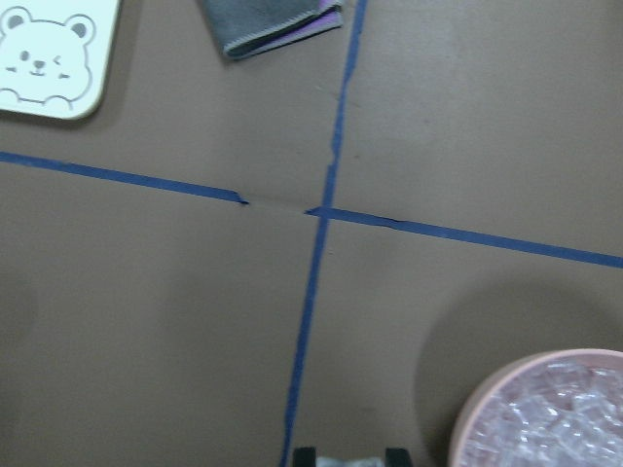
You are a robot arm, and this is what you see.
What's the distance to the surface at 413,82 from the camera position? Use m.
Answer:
0.431 meters.
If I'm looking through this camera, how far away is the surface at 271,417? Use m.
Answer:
0.412 meters.
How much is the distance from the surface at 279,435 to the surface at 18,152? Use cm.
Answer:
37.4 centimeters.
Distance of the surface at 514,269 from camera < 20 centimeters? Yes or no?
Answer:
No.
